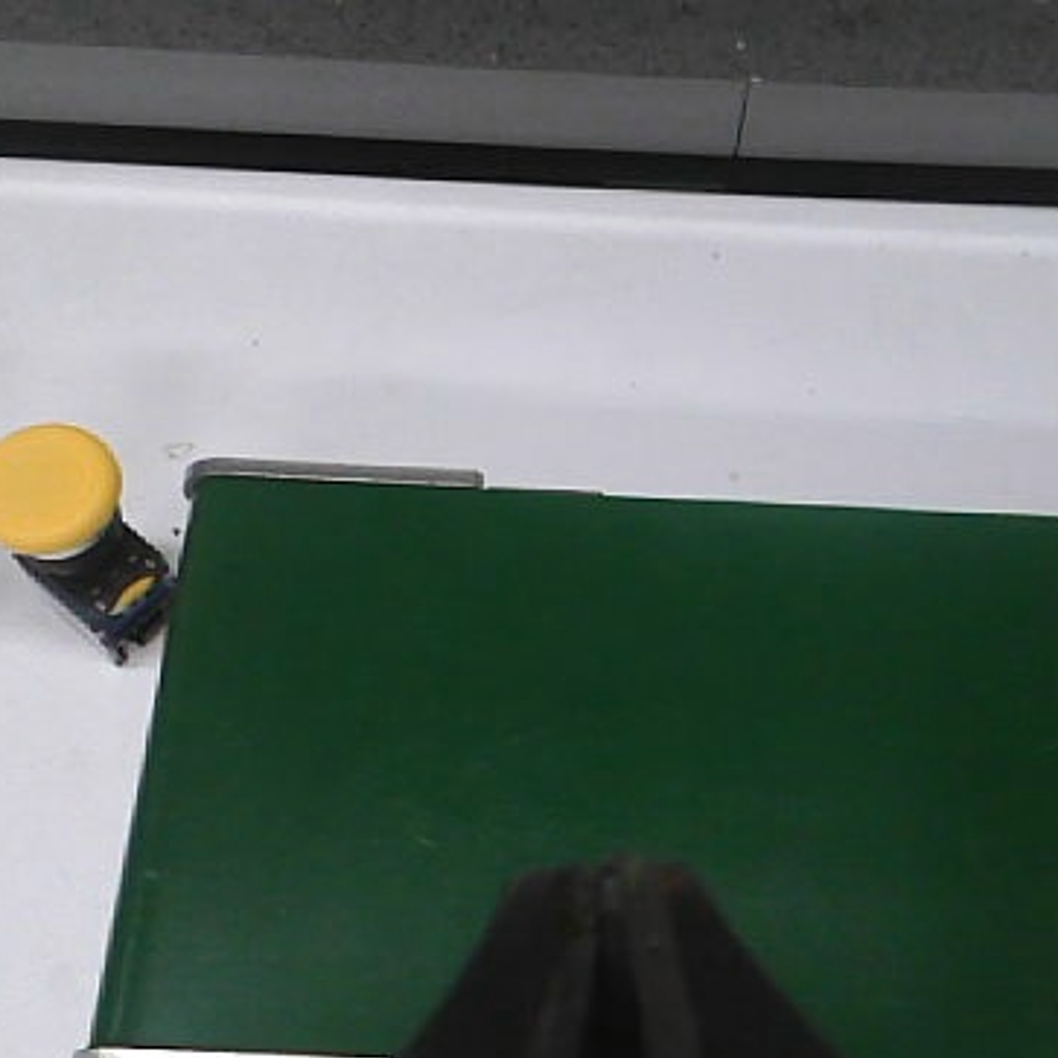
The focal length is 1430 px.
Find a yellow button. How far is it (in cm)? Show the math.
Position in the image: (48, 482)
Opposite edges: (1, 442), (96, 537)
Apparent size = sqrt((96 - 1)^2 + (537 - 442)^2) = 134 px
Real size ≈ 3.7 cm
Distance from the camera = focal length * real size / apparent size = 1430 * 3.7 / 134 = 39.5 cm
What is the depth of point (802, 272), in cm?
49.6
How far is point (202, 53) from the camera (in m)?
0.465
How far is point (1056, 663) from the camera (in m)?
0.362
